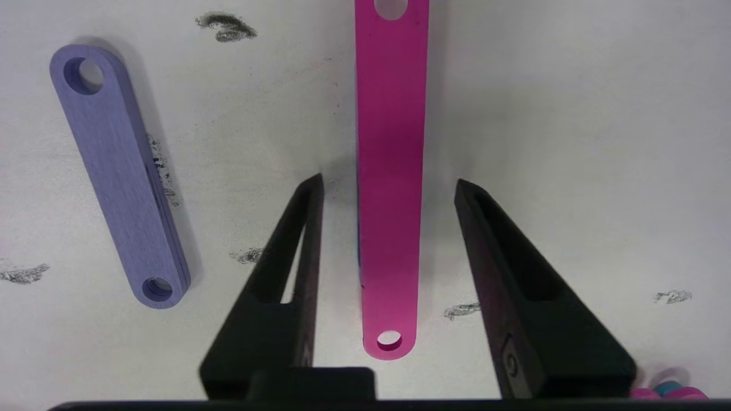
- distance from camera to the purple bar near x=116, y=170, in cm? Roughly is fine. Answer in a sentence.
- The range from the camera to the purple bar near x=116, y=170 is 11 centimetres.
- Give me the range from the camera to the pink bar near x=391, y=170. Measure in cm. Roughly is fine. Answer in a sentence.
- The camera is separated from the pink bar near x=391, y=170 by 11 centimetres.
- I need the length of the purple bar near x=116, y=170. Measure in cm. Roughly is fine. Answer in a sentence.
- The span of the purple bar near x=116, y=170 along its longest direction is 9 centimetres.
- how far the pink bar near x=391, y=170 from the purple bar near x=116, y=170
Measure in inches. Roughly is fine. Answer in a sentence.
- The direct distance between the pink bar near x=391, y=170 and the purple bar near x=116, y=170 works out to 3 inches.
